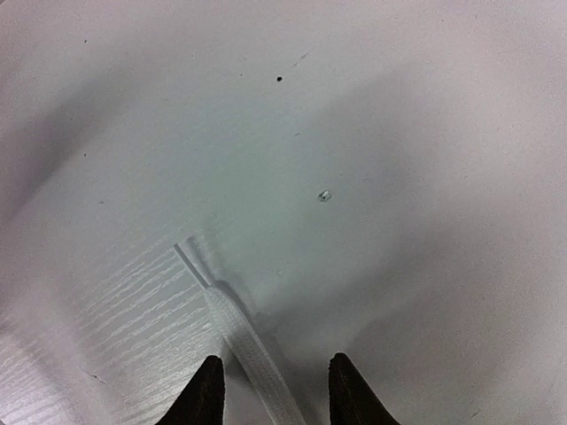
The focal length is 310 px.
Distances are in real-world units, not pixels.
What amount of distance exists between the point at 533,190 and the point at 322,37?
11.8 centimetres

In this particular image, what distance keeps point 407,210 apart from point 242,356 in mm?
79

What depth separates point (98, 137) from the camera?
0.389ft

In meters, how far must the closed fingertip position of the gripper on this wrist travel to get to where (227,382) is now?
0.022

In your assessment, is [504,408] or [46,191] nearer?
[504,408]

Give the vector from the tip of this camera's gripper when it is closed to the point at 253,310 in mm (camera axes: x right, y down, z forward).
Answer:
(-10, -18, 7)

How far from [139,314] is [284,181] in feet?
0.243

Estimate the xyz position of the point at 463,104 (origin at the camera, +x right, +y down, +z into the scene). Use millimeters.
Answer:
(82, -48, 112)

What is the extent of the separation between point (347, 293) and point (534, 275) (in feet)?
0.279

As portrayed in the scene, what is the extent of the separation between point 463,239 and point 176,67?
0.461 feet

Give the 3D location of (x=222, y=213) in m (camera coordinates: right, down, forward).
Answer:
(-0.019, 0.000, 0.108)

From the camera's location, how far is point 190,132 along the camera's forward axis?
0.379 feet

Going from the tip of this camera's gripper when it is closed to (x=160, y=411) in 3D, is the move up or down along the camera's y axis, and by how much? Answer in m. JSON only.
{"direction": "down", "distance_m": 0.025}

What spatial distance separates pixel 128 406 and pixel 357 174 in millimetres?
128

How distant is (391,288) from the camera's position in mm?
100

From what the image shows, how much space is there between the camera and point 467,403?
8.8cm

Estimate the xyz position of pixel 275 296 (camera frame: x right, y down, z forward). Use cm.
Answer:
(-0.1, 2.8, 10.2)

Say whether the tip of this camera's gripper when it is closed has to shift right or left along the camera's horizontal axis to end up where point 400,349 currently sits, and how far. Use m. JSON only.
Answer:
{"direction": "right", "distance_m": 0.041}

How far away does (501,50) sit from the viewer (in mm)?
117

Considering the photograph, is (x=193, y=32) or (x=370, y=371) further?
(x=193, y=32)

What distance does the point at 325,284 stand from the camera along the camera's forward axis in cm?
10.2

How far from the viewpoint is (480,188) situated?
0.104 metres

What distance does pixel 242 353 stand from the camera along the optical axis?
99 mm

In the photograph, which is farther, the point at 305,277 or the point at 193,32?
the point at 193,32

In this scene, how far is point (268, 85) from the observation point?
4.63 inches
